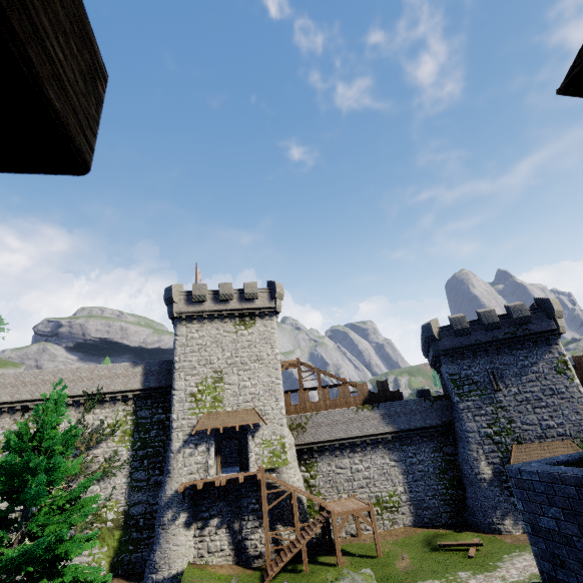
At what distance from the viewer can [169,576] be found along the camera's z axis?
2206 cm

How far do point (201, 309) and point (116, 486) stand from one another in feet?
53.7

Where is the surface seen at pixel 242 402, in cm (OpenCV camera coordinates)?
(-436, 999, 2935)

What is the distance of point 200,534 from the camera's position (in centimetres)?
2520

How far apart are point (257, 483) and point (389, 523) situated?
39.5 feet

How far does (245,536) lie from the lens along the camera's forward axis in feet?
82.4

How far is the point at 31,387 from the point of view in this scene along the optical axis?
96.6ft

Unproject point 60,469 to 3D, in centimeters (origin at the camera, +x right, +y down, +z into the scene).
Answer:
(-819, 632, 1178)

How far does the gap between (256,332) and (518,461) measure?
24429 millimetres

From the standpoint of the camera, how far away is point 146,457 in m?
29.1

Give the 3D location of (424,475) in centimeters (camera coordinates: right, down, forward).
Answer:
(1197, 1653, 2897)

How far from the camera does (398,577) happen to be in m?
20.2

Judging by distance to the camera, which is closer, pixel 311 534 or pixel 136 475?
pixel 311 534

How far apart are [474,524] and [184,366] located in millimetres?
27643

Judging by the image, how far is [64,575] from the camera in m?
10.7

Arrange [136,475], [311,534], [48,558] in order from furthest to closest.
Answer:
1. [136,475]
2. [311,534]
3. [48,558]

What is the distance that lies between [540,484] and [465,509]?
93.9ft

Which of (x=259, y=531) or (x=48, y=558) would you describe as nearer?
(x=48, y=558)

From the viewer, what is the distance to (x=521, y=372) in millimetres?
27797

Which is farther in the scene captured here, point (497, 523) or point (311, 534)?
point (497, 523)

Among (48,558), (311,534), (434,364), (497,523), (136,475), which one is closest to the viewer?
(48,558)

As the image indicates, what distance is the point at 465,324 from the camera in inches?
1170

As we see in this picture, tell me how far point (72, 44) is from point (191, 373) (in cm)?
3134
